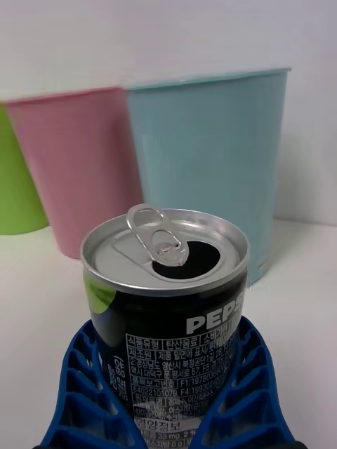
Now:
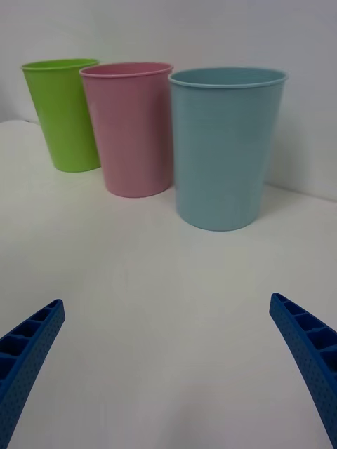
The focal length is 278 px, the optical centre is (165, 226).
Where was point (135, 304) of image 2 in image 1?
out of view
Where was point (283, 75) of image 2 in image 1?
[279, 70]
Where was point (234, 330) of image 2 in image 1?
out of view
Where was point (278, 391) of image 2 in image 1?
out of view
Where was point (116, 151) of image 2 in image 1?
[65, 202]
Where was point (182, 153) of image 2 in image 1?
[155, 191]
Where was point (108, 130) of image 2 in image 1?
[50, 174]
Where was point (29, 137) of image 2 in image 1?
out of view
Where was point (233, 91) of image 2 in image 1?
[222, 86]
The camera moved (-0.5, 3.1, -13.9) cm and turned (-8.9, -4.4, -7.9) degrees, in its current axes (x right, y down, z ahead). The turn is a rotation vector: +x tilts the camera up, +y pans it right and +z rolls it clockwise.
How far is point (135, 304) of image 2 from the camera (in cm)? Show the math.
Same point in image 1: out of view, so can't triangulate
Depth ≈ 34.4 cm
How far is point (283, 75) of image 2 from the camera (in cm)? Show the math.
Same point in image 1: (279, 70)
Lens distortion: small
Without the rotation = (279, 70) rotated by (8.9, 4.4, 7.9) degrees = (346, 21)
Shift in x = 346 - 283 = 63 px
Pixels from centre = 346 - 165 = 181 px
Depth = (focal length · move right - pixels from centre · move ahead) / shift = (278 · (-0.5) - 181 · (-13.9)) / 63 = (-139 - (-2515.9)) / 63 = 2376.9 / 63 = 37.7 cm
